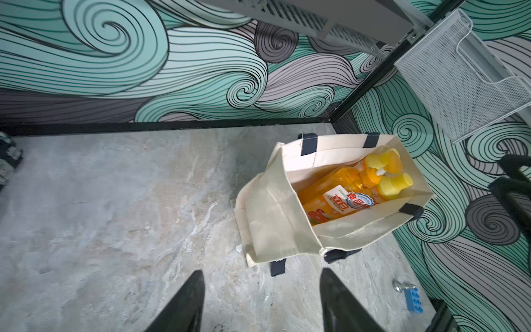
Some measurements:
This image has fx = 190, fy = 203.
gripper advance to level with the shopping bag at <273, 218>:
17.4 centimetres
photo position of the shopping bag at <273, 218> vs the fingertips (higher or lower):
higher
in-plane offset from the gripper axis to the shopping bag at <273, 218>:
1.9 centimetres right / 11.6 centimetres down
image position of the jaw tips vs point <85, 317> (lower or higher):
higher
